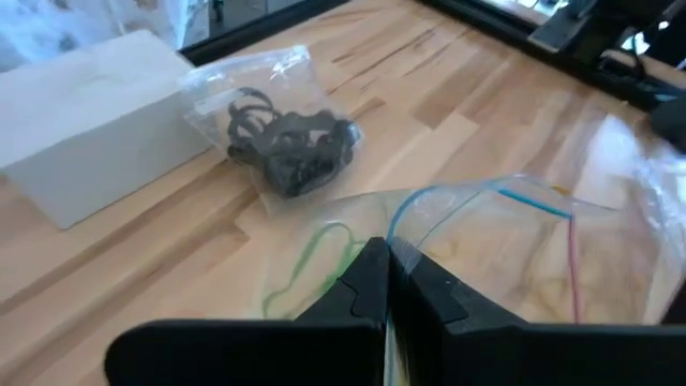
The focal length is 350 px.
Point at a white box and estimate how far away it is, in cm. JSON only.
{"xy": [97, 133], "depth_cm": 25.7}
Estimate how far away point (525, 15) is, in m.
0.601
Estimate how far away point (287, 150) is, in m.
0.302
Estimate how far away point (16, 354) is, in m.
0.231
